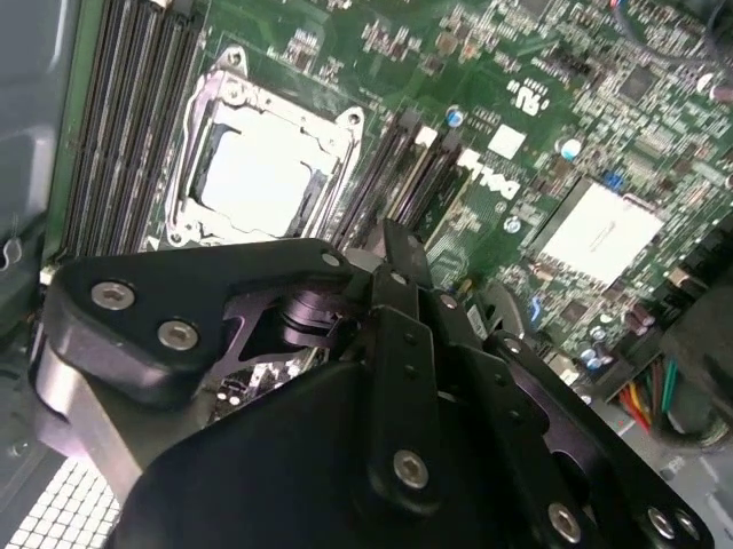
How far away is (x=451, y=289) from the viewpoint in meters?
0.246

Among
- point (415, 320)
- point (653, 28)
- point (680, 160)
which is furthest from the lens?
point (680, 160)

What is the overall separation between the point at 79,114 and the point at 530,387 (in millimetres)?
215

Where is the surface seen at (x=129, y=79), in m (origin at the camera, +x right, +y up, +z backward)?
(-0.101, 0.083, -0.193)

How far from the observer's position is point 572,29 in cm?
18.3

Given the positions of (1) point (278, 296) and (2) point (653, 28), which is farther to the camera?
(2) point (653, 28)

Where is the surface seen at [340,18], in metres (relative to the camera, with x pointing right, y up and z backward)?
(-0.010, 0.103, -0.183)

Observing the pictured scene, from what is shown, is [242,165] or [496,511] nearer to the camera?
[496,511]

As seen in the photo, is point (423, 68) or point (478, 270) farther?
point (478, 270)

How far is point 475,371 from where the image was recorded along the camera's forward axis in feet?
0.323

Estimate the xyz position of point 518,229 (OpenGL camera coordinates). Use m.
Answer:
(0.076, 0.021, -0.225)

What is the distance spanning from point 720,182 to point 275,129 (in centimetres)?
21.0

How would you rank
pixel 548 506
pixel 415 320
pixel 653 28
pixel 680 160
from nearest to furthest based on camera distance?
1. pixel 548 506
2. pixel 415 320
3. pixel 653 28
4. pixel 680 160

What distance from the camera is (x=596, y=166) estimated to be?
211mm

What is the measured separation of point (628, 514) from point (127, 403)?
89 mm

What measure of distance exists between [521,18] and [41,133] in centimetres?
21.3

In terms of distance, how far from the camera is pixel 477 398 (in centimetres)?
9.2

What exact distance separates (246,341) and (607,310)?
218 millimetres

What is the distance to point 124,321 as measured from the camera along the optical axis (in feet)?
0.228

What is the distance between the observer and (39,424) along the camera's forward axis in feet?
0.262

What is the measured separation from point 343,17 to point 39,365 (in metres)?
0.167

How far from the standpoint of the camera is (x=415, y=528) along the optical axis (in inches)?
2.44

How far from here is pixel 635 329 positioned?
0.807ft
